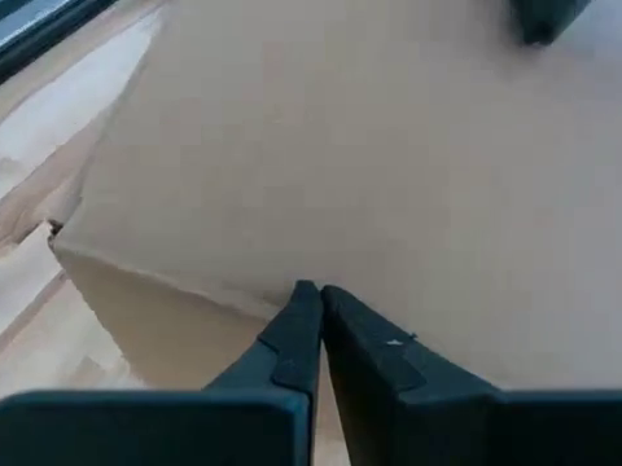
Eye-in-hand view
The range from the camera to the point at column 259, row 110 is fourteen centimetres.
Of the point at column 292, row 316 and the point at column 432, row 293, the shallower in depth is the point at column 292, row 316.
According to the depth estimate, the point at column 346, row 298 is ten centimetres from the camera.
